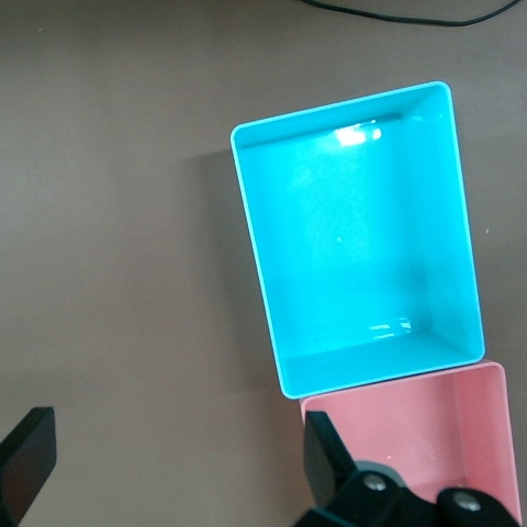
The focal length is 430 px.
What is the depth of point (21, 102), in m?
0.56
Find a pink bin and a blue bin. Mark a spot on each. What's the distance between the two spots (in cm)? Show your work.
Pink bin: pixel (436, 427), depth ≈ 59.8 cm
Blue bin: pixel (351, 183), depth ≈ 56.6 cm
Offset across the image ≈ 36.4 cm
Depth offset = 59.8 − 56.6 = 3.2 cm
Total distance = √(offset across the image² + depth offset²) = √(36.4² + 3.2²) = 36.5 cm
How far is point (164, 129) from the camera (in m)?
0.56
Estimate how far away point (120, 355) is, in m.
0.60
